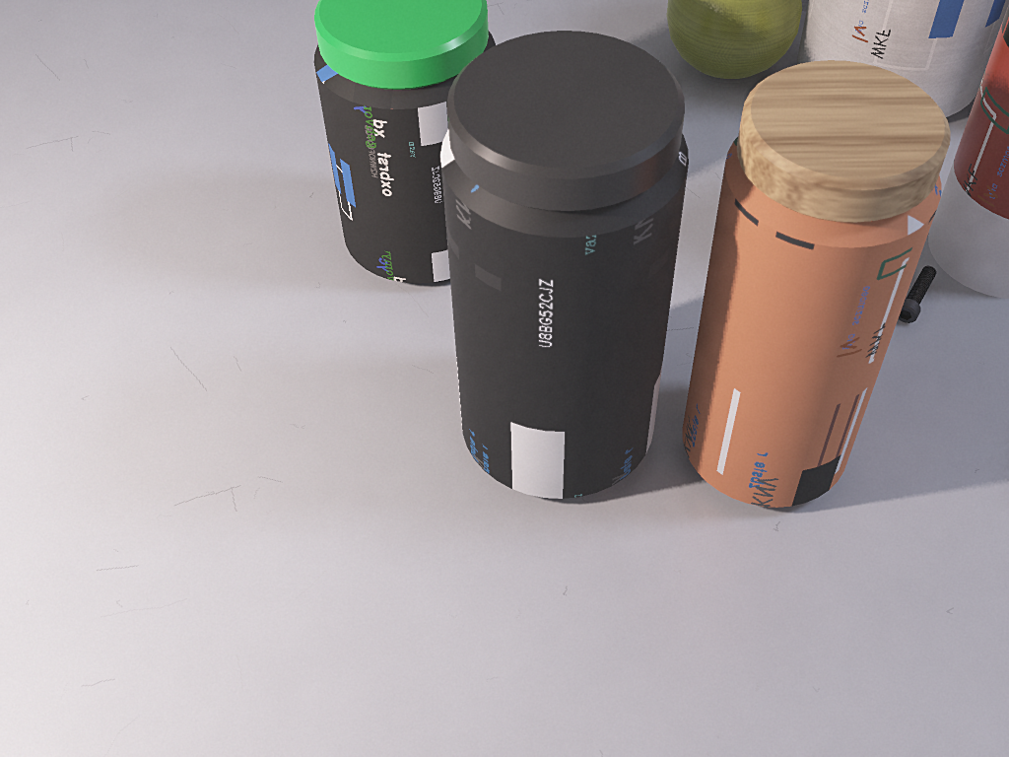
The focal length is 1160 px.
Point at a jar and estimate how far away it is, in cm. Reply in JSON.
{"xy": [808, 274], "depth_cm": 31.9}
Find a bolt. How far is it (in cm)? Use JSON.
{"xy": [916, 295], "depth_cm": 46.7}
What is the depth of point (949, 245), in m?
0.477
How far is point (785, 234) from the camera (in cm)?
31.3
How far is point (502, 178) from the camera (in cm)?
30.8
